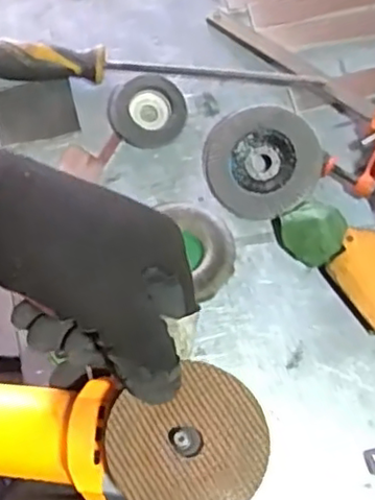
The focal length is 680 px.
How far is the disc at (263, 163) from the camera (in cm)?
57.5
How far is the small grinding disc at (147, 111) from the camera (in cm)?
58.8
